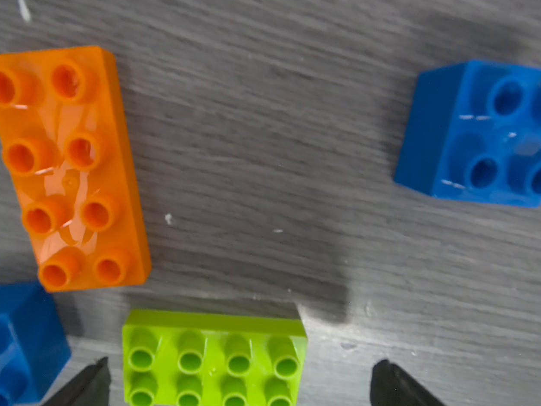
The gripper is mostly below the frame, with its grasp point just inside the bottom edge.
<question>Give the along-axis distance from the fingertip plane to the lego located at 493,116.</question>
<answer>Around 0.9 cm forward.</answer>
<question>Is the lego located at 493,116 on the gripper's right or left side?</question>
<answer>I'd say right.</answer>
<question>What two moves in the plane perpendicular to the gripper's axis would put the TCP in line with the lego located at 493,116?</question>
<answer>The gripper should go 6.1 cm right and 7.8 cm up.</answer>
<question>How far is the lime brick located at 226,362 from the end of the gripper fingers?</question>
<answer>It's 0.7 cm.</answer>
